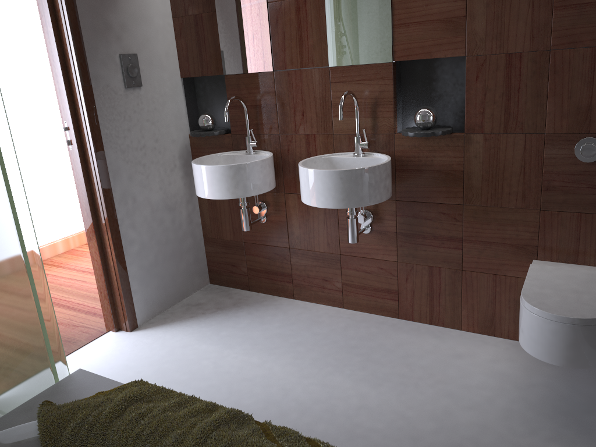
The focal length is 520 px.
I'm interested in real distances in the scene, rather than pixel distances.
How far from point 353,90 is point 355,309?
3.76ft

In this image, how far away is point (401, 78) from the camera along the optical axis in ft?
7.89

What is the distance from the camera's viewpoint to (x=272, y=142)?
2738 millimetres

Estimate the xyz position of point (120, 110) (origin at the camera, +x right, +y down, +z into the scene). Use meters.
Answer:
(-0.89, -0.56, 2.58)

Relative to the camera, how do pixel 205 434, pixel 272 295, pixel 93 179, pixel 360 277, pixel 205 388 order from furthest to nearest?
1. pixel 272 295
2. pixel 360 277
3. pixel 93 179
4. pixel 205 388
5. pixel 205 434

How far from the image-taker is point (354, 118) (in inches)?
96.8

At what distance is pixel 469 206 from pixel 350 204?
56cm

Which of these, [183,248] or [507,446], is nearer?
[507,446]

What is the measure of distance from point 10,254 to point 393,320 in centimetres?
183

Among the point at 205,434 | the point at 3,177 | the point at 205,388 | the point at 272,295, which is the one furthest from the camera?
the point at 272,295

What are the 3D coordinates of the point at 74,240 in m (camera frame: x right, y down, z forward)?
(-1.82, 0.14, 4.21)

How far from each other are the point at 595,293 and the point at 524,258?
431 mm

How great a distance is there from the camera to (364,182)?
215 centimetres

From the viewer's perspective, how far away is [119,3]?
2.52 m

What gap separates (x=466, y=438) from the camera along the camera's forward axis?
5.94 feet

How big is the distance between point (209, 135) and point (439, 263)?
54.9 inches

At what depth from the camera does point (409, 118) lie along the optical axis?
8.02 feet

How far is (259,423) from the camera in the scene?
4.14 ft

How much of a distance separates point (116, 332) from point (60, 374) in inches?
48.8

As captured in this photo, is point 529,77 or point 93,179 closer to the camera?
point 529,77

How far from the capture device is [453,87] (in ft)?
7.55

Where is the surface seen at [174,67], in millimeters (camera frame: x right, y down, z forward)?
(-686, -871, 2878)

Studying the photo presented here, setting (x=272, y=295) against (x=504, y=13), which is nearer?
(x=504, y=13)
